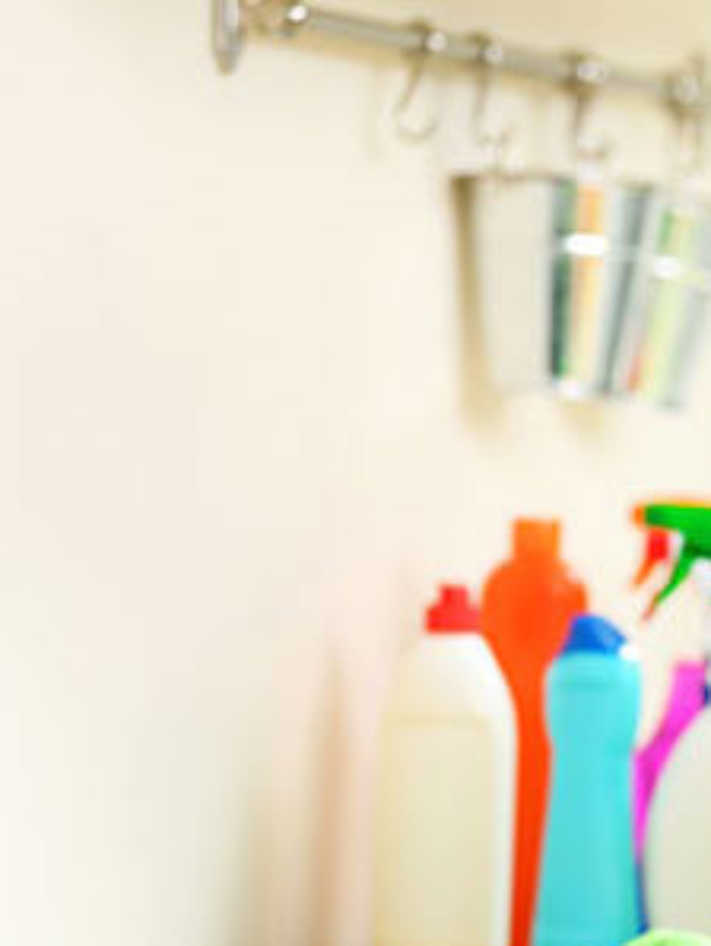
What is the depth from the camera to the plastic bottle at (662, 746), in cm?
267.5
